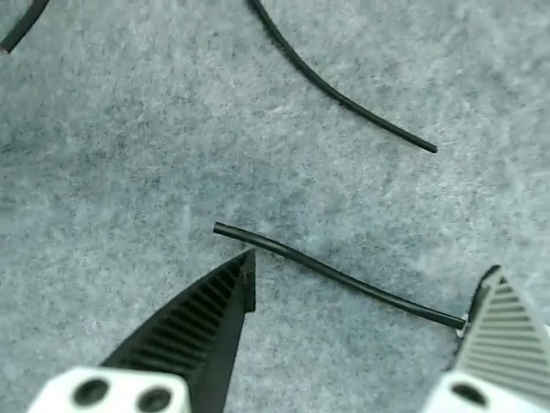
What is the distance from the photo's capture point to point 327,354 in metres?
0.20

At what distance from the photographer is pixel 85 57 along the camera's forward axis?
0.599 ft

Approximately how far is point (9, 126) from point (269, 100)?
0.13m

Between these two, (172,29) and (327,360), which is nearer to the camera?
(172,29)

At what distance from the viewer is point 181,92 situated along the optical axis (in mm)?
182

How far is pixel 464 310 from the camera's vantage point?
0.624 feet

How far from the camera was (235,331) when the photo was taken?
0.11 m

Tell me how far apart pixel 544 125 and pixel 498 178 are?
3.0 centimetres

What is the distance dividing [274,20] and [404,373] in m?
0.18

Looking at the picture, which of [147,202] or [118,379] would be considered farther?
[147,202]

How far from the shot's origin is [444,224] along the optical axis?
18.4cm

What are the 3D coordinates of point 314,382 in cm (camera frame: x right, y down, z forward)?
(2.1, 9.1, 20.2)

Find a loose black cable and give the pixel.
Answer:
(334,274)

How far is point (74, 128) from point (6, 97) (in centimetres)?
3.7

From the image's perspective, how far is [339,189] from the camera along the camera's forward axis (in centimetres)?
18.4

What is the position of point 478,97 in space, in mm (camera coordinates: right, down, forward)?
(90, -49, 174)

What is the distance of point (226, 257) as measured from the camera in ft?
0.63

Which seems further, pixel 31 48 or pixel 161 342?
pixel 31 48
